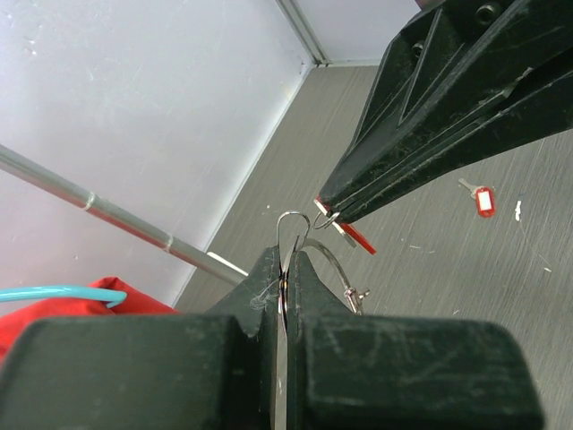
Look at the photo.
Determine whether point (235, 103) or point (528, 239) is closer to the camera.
point (528, 239)
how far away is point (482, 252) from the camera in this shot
approx. 49.5 cm
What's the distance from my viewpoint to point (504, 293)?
approx. 45.8 cm
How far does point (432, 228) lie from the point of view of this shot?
approx. 54.7 cm
